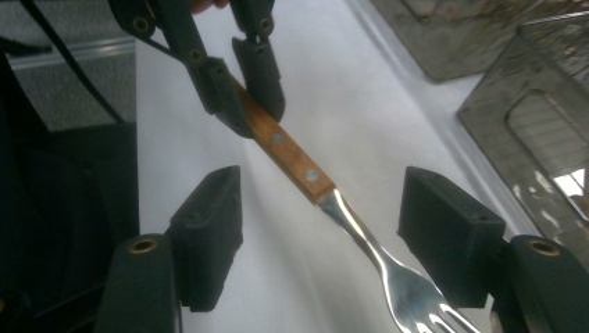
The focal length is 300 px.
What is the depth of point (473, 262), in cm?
7.1
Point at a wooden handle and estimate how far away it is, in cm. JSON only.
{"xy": [302, 169], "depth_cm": 13.9}
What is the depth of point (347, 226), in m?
0.131
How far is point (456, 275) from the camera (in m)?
0.074
